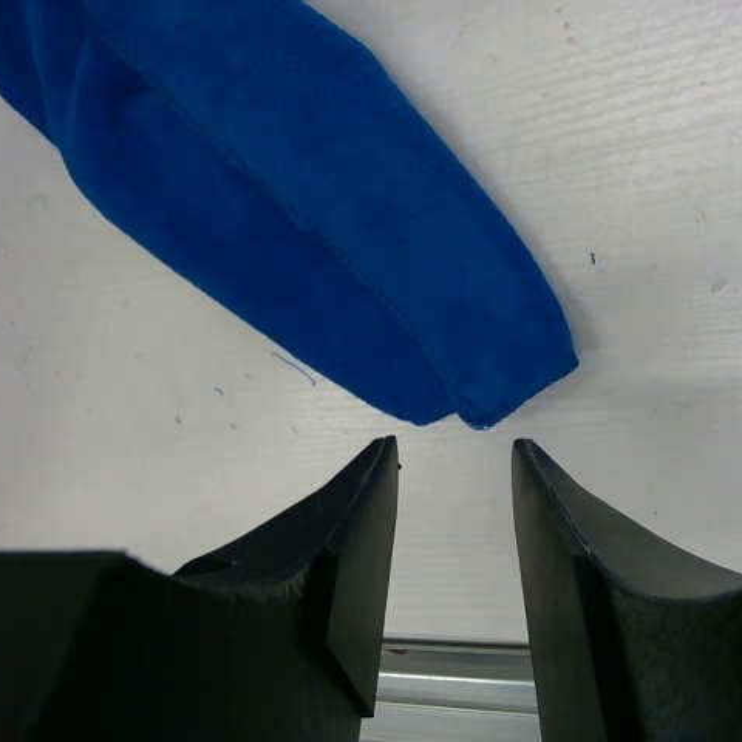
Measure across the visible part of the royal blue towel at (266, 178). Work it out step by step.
True size ≈ 11.5 cm
Endpoints: (189, 279), (367, 50)
Size in the image = √((367 - 189)² + (279 - 50)²) = 290 px
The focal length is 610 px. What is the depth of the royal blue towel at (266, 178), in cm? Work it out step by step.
Distance from the camera = focal length · true size / size in the image = 610 · 11.5 / 290 = 24.2 cm
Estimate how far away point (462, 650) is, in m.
0.285
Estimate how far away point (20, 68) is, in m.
0.253
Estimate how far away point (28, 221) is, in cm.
29.1
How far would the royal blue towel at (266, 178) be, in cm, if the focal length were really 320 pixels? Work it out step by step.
Distance from the camera = focal length · true size / size in the image = 320 · 11.5 / 290 = 12.7 cm
